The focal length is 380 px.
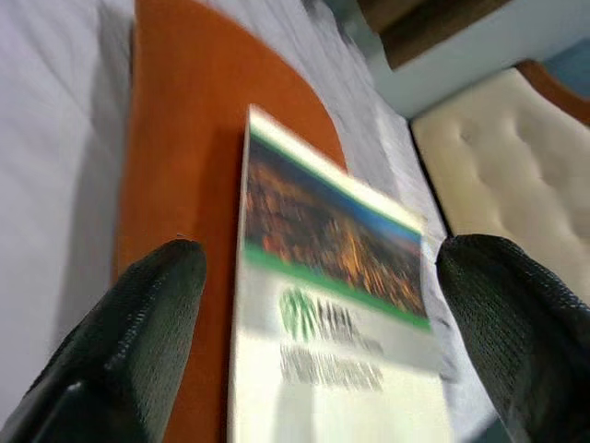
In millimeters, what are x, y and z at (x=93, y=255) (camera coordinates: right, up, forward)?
(-117, -19, 211)

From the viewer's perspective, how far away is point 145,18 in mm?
275

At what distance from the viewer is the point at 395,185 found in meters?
0.804

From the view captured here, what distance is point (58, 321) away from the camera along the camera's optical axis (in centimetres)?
18.5

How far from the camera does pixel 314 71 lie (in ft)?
2.137

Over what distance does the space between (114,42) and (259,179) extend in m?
0.174

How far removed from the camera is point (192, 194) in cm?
21.3

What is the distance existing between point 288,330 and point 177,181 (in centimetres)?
10.6

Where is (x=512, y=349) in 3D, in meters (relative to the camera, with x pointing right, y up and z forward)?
(0.040, -0.024, 0.070)

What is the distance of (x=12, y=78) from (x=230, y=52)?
0.143m

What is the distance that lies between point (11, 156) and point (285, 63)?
250 millimetres

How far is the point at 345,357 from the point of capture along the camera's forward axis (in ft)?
0.698

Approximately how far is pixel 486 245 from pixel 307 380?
0.425ft

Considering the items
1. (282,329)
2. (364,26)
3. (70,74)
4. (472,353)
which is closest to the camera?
(472,353)

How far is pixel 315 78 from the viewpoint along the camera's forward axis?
2.111 feet

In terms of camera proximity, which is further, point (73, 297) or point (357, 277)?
point (357, 277)

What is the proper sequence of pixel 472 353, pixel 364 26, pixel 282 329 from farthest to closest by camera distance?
1. pixel 364 26
2. pixel 282 329
3. pixel 472 353

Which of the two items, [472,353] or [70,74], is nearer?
[472,353]

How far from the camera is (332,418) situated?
0.612 ft

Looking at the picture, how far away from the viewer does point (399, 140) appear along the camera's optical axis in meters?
1.122

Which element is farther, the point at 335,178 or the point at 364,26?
the point at 364,26

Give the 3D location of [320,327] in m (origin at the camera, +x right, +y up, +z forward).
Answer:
(0.012, -0.059, 0.208)

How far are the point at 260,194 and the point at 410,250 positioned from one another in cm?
19.0
